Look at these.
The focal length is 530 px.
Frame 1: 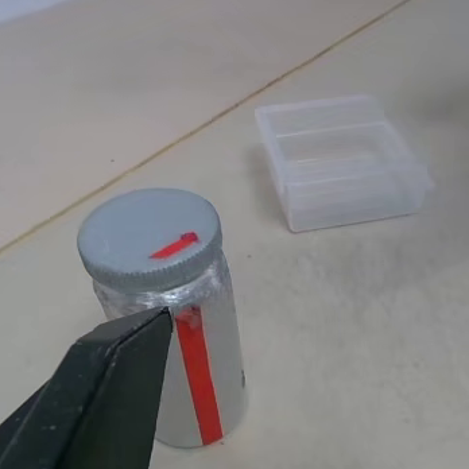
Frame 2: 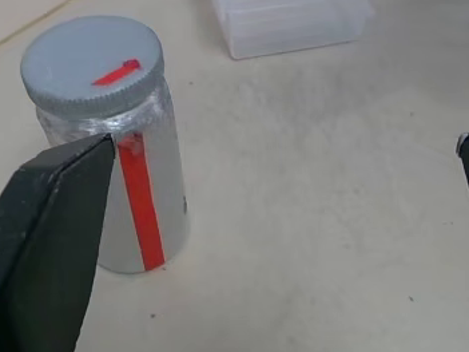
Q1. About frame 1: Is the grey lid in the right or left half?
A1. Left

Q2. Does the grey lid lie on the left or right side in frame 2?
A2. Left

